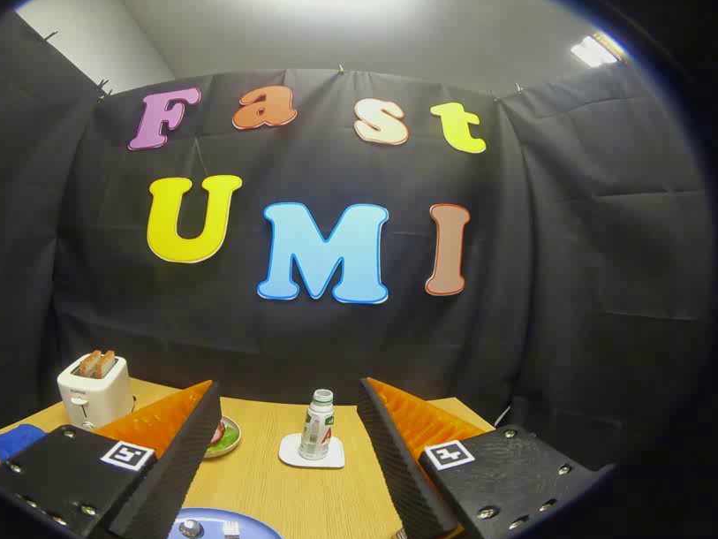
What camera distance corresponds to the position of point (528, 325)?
810mm

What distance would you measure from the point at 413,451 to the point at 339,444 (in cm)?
59.8

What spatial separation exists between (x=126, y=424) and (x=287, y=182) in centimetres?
75.0

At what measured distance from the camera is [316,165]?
739mm

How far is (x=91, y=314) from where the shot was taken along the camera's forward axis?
62.9 centimetres

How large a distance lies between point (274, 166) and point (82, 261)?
739 mm

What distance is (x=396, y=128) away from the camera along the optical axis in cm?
78.1

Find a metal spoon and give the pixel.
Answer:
(191, 533)

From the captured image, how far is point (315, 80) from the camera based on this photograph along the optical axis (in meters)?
0.740

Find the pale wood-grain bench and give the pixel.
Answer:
[331,507]

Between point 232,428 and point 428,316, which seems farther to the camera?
point 428,316

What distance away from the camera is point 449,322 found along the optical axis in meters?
0.798

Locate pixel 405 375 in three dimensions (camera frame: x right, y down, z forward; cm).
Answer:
(14.9, 34.9, 78.7)

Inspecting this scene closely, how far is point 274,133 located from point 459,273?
696 millimetres

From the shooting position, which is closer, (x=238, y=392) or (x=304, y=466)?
(x=304, y=466)

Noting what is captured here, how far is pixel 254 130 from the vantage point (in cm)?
71.7

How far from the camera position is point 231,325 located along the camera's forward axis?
2.335ft

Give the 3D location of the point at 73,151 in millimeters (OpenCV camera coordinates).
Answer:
(-998, -524, 573)
